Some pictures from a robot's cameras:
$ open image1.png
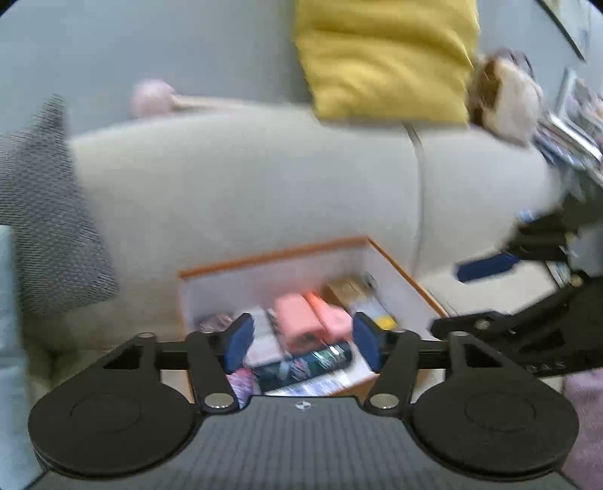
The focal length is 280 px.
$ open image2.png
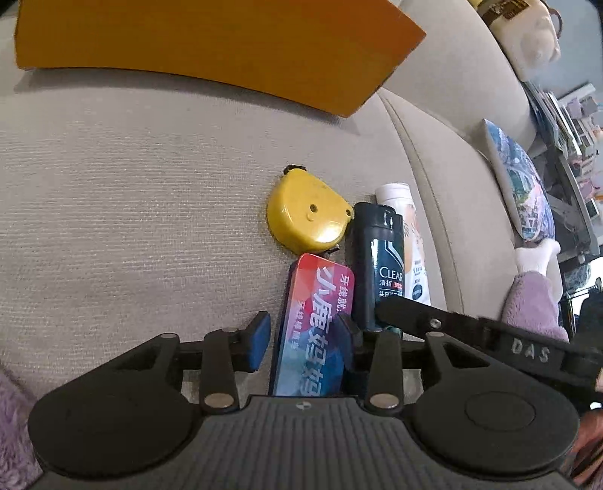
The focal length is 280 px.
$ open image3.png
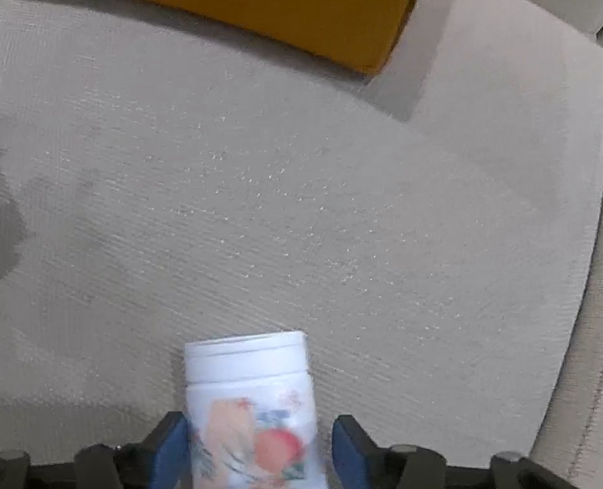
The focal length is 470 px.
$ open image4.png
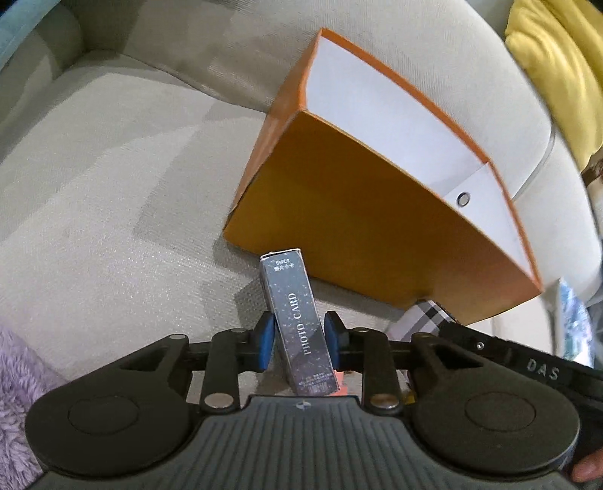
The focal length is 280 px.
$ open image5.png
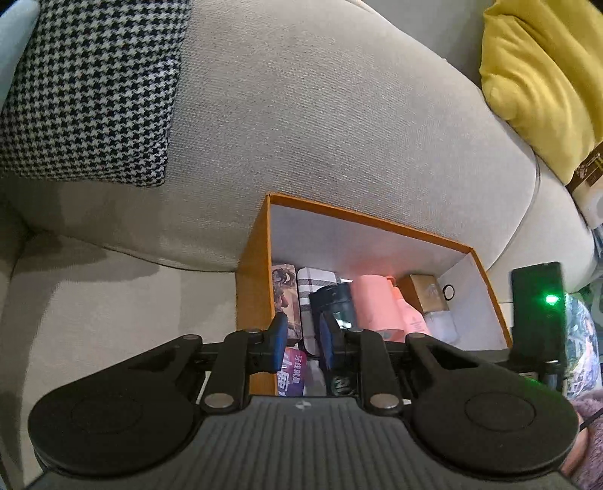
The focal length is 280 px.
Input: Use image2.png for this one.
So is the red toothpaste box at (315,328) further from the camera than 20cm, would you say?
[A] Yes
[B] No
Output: [B] No
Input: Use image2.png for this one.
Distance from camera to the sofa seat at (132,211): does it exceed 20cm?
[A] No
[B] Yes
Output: [A] No
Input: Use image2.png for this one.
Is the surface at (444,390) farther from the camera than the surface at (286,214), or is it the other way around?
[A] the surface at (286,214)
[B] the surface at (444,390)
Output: [A] the surface at (286,214)
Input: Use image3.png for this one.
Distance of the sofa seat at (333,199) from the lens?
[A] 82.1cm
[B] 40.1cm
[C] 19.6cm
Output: [C] 19.6cm
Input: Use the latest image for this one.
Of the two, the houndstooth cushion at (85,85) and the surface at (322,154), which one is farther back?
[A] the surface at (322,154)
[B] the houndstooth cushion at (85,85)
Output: [A] the surface at (322,154)
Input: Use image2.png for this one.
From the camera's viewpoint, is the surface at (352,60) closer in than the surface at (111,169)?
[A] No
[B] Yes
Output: [A] No
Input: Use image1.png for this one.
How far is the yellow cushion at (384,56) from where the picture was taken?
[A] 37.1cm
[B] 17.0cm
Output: [A] 37.1cm
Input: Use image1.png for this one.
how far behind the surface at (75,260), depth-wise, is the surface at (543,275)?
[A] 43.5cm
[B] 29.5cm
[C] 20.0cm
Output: [B] 29.5cm
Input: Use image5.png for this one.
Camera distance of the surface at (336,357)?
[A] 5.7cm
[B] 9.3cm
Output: [B] 9.3cm
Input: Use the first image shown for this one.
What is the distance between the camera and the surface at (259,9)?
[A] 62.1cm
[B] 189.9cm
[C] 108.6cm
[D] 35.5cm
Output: [D] 35.5cm
